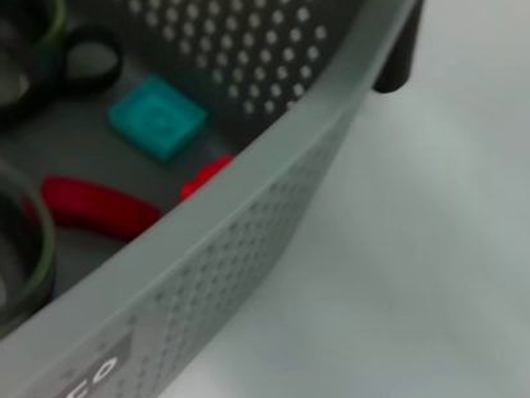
Quick check: the teal block wider than 2.1 cm?
Yes
Does the teal block or the bin sit farther from the camera?
The teal block.
Let me check the distance from the teal block at x=158, y=118 to the bin at x=274, y=236.
That's roughly 11 cm.
